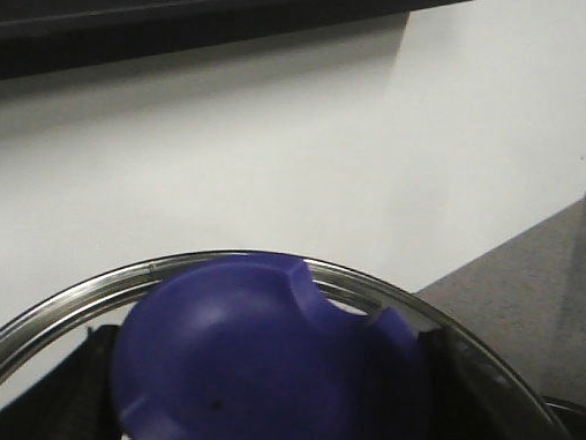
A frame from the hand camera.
### Give me the depth of the spot at (248, 201). Roughly is fine.
Around 41 cm

### how far away is the spot at (279, 341) from the camera in this shot
Roughly is fine.
Around 12 cm

### farther from camera: the spot at (399, 426) or the spot at (568, 95)?
The spot at (568, 95)

